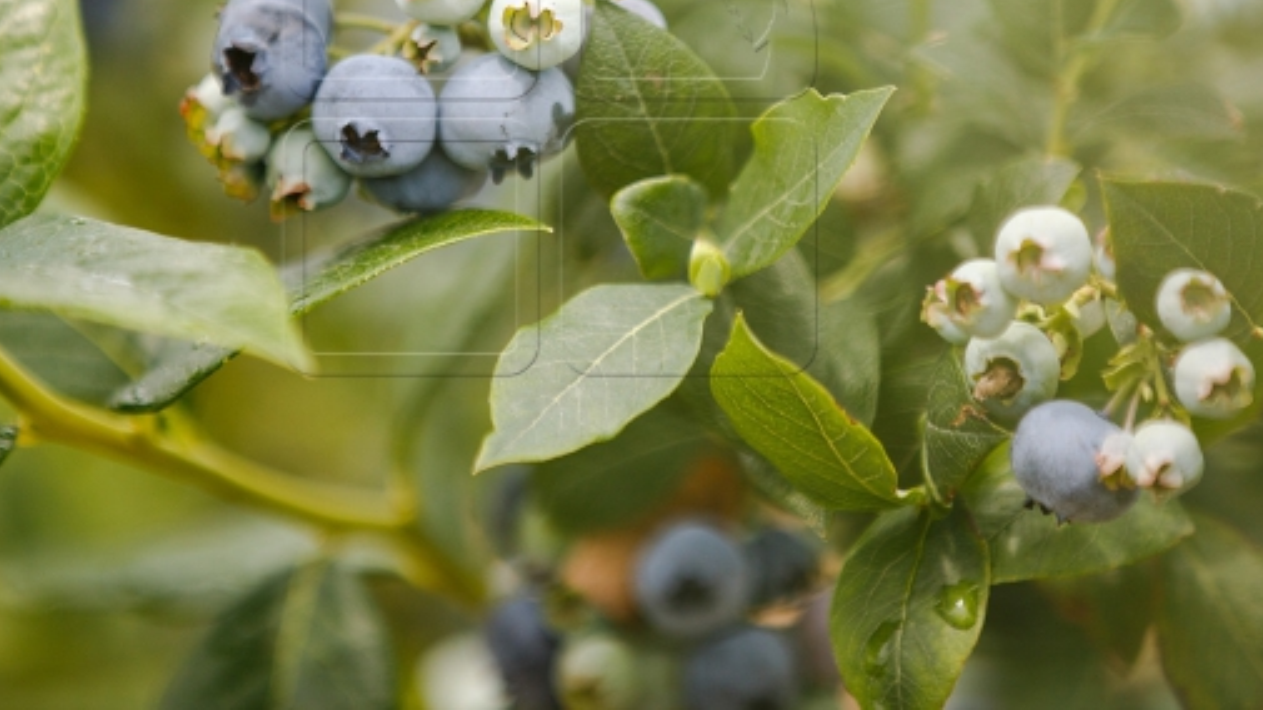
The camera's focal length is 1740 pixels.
Measured from the camera, the ripe blue blueberry at (503, 116) is 18.1 cm away.
Measured from the camera, point (531, 111) is 18.2 cm away.
Measured from the camera, point (896, 521) is 18.8 cm away.
Measured from the camera, the cluster of blueberries at (393, 78) is 18.1 cm away.
Measured from the camera, point (1216, 276) is 17.3 cm away.
